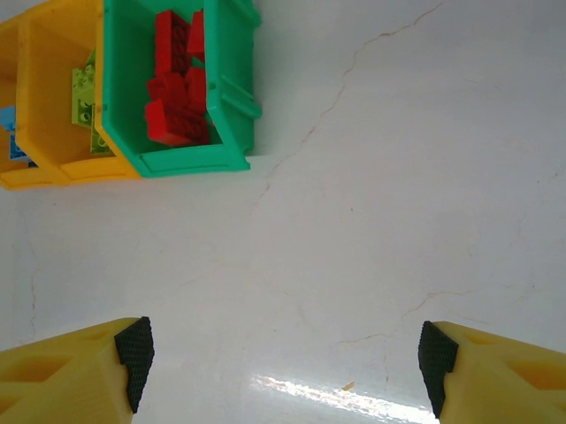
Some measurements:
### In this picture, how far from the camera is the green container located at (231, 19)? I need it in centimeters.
Looking through the camera, the green container is about 28.5 cm away.

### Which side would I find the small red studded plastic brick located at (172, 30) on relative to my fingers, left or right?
Relative to the end effector, the small red studded plastic brick located at (172, 30) falls on the left.

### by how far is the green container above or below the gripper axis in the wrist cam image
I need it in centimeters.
The gripper-frame vertical offset from the gripper line to the green container comes out to 8.6 cm up.

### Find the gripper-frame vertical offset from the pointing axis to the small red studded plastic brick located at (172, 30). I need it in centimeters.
The up/down offset of the small red studded plastic brick located at (172, 30) from the tool axis, in gripper coordinates, is 7.9 cm up.

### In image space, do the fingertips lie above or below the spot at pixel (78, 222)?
The fingertips appear below the spot at pixel (78, 222) in the image.

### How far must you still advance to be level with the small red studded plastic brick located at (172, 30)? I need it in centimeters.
The approach-axis offset between the TCP and the small red studded plastic brick located at (172, 30) is 30.9 cm.

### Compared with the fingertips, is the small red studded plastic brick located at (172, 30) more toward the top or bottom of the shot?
The small red studded plastic brick located at (172, 30) is nearer the top of the shot than the fingertips.

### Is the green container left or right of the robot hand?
Measured against the claw, the green container lies left.

